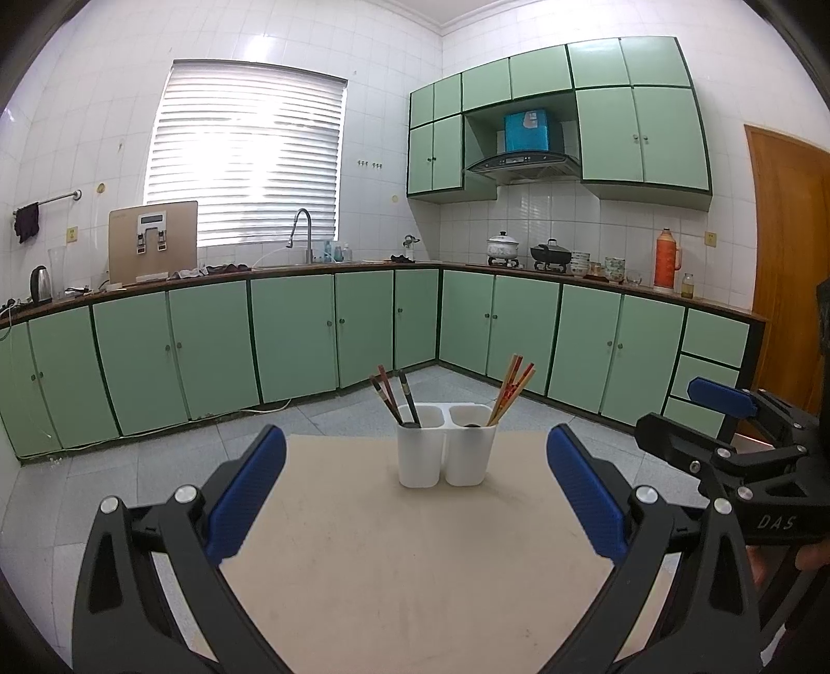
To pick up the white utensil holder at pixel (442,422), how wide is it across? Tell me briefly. Best guess: 142 millimetres.
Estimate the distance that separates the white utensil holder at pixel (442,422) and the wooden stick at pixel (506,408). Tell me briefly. roughly 102 millimetres
